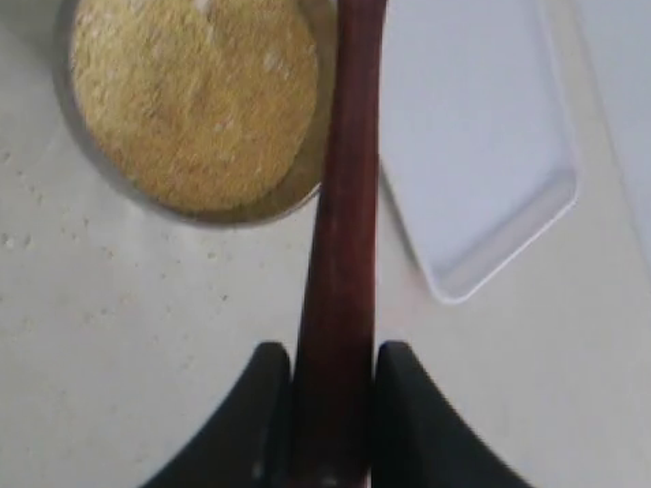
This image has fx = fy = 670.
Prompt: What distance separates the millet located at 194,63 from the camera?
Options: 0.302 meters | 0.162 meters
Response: 0.302 meters

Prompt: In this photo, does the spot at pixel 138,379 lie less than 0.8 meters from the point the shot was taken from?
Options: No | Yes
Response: Yes

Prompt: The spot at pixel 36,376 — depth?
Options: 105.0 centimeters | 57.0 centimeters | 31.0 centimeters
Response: 31.0 centimeters

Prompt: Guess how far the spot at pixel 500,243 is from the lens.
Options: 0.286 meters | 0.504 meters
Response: 0.504 meters

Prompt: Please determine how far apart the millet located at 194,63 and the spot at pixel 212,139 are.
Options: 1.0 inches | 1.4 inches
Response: 1.4 inches

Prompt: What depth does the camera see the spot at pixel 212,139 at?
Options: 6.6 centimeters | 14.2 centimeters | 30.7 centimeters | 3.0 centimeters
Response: 30.7 centimeters

